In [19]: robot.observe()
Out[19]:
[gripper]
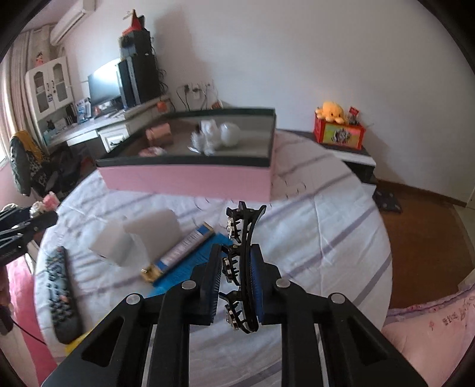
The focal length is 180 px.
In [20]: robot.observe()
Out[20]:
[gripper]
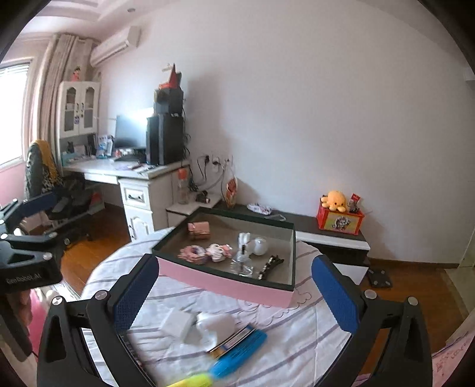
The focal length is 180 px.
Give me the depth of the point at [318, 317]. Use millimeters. 250
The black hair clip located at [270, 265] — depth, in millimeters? 371
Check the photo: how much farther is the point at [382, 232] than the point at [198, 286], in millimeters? 891
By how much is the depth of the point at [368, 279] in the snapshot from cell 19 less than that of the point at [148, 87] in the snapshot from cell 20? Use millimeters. 1239
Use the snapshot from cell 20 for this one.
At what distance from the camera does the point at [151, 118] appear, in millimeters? 1084
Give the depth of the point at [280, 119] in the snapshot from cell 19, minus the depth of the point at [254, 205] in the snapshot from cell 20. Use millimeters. -245
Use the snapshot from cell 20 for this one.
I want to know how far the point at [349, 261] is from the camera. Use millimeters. 1009
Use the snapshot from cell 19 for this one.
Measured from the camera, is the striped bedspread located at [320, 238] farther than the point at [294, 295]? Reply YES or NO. YES
